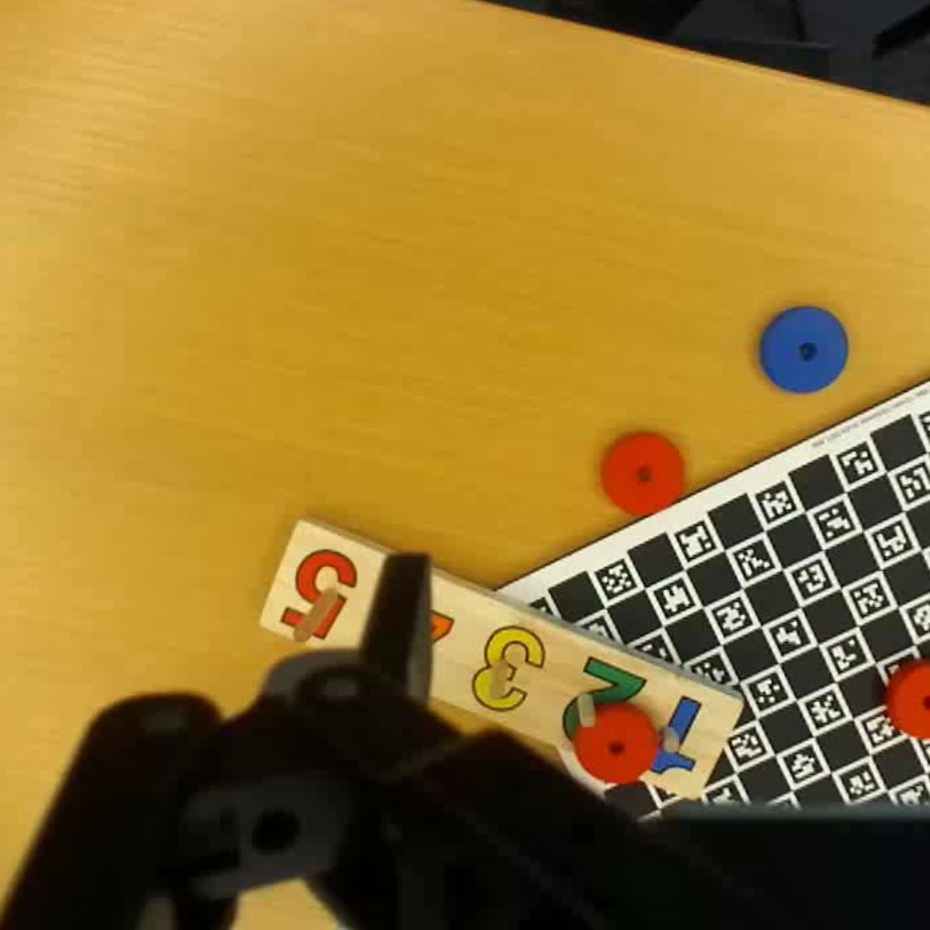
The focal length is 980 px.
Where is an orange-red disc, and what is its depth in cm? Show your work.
Location: (926, 694)
Edge pixels: (928, 661), (928, 738)
Span in pixels = 738 - 661 = 77 px
True span ≈ 3.6 cm
Distance = focal length · true span / span in pixels = 980 · 3.6 / 77 = 45.8 cm
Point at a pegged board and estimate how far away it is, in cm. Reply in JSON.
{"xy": [565, 665], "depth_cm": 43.6}
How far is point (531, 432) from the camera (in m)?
0.437
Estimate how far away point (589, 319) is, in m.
0.428
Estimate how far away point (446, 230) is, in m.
0.418
